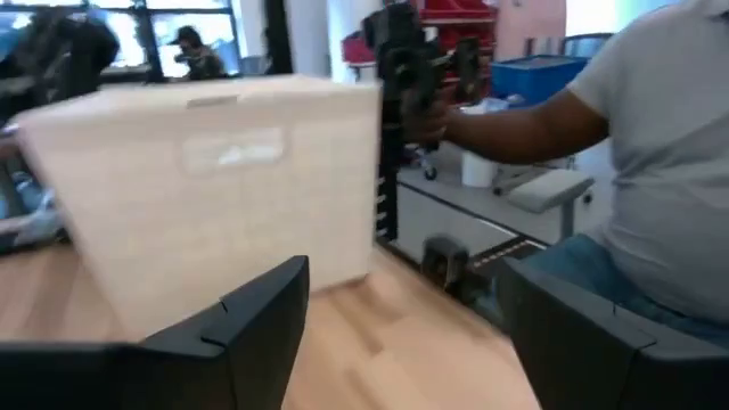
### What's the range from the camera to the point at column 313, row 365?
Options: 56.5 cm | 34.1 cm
34.1 cm

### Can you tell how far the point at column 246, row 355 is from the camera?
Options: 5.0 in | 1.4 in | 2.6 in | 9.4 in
2.6 in

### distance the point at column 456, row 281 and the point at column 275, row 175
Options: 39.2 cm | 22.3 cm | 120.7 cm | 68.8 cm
22.3 cm

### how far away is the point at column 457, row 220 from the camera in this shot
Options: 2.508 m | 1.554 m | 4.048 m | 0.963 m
2.508 m

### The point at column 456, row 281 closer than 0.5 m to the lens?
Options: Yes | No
Yes

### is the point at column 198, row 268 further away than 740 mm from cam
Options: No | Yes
No

